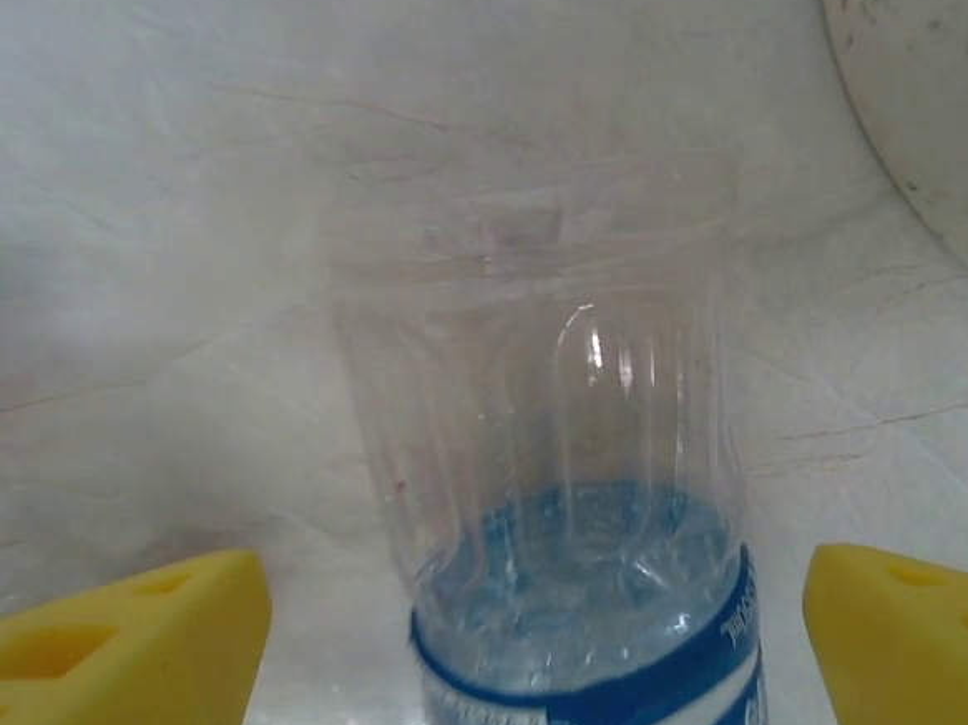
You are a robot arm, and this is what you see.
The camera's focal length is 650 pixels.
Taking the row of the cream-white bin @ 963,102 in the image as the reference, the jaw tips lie below it.
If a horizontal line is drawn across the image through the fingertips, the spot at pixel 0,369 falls above it.
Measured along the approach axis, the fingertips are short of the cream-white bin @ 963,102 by 5.8 centimetres.
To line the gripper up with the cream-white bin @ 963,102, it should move 7.9 centimetres right and 5.9 centimetres up.
